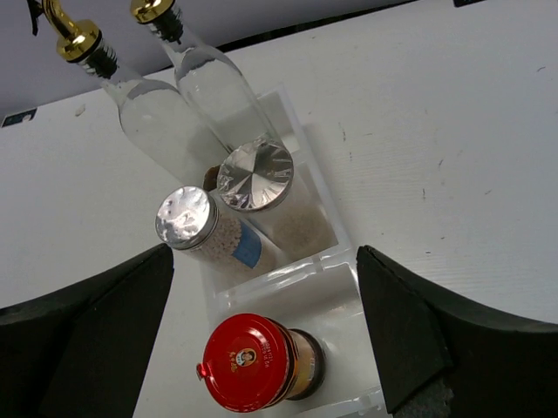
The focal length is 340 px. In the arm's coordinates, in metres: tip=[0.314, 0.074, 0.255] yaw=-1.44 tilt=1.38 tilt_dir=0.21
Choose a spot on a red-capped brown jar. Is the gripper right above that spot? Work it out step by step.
Red-capped brown jar: pixel (248, 360)
Where the gripper would land: (356, 331)
Gap right in the image ≈ -0.055 m
Gap up in the image ≈ -0.036 m
Image right, in the arm's axes = (cos(yaw), sin(yaw)) = (cos(-1.44), sin(-1.44)) = (0.130, -0.991)
Image up, in the arm's axes = (-sin(yaw), cos(yaw)) = (0.991, 0.130)
Move = gap right × image right + gap up × image up = -0.055 × (0.130, -0.991) + (-0.036) × (0.991, 0.130) = (-0.043, 0.050) m
Goal = tip + move = (0.314, 0.074) + (-0.043, 0.050) = (0.271, 0.124) m
Distance to move = √((-0.043)² + 0.050²) = 0.066 m
Lined up (within 0.02 m)? 0.066 ≥ 0.02, so no
